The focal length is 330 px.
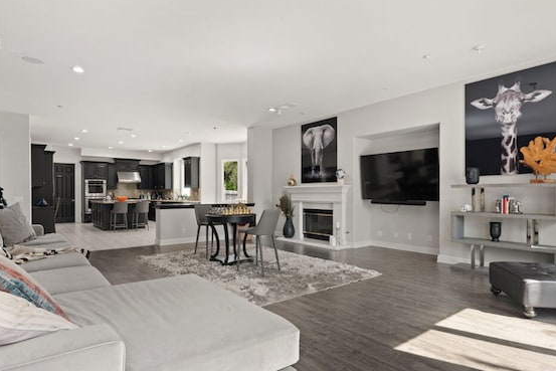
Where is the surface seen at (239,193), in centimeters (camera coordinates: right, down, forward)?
(-131, 28, 1113)

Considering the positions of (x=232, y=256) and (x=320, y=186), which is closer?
(x=232, y=256)

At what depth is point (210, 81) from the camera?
5.02 meters

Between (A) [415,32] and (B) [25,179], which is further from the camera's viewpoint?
(B) [25,179]

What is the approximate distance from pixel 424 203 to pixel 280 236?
141 inches

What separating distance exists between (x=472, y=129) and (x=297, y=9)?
352cm

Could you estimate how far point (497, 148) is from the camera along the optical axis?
191 inches

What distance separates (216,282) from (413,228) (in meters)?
4.13

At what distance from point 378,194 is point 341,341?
454cm

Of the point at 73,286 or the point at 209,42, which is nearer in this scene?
the point at 73,286

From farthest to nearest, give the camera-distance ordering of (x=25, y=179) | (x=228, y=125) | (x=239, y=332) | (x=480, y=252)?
(x=228, y=125)
(x=25, y=179)
(x=480, y=252)
(x=239, y=332)

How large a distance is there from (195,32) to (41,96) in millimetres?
3798

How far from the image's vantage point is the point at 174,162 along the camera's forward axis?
12.8 metres

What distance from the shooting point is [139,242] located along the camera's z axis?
7502 millimetres

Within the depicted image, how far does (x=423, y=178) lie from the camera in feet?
19.5

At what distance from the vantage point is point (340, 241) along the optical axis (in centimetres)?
686

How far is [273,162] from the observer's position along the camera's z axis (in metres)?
8.72

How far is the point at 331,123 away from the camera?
7.39 metres

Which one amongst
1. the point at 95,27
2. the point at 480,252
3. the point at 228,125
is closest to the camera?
the point at 95,27

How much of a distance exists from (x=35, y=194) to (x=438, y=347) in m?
9.59

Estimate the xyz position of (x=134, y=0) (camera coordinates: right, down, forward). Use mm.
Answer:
(-1260, -1617, 2873)

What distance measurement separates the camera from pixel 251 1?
2.94m

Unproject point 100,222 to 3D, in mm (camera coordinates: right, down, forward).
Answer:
(-5752, 1203, 10437)
